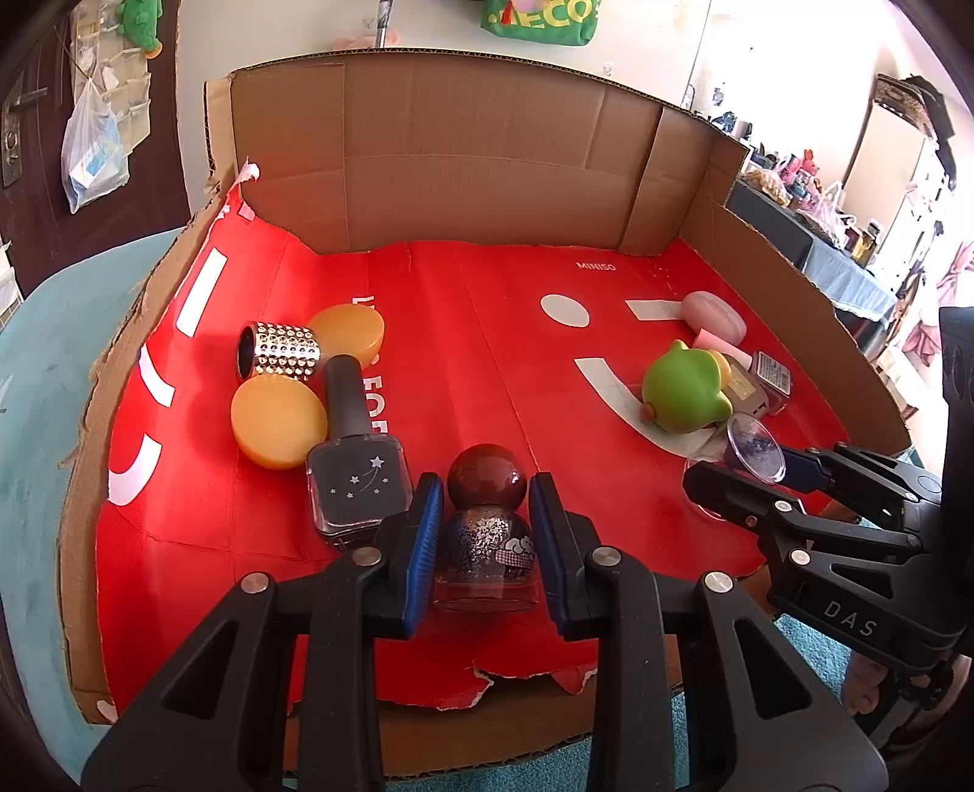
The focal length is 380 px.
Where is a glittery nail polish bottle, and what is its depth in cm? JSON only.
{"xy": [485, 565], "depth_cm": 8.9}
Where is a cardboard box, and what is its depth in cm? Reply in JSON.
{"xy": [373, 150], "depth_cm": 18.4}
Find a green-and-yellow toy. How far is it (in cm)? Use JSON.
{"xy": [685, 399], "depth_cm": 15.0}
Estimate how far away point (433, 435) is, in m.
0.147
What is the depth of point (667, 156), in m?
0.223
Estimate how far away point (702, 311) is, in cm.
22.2
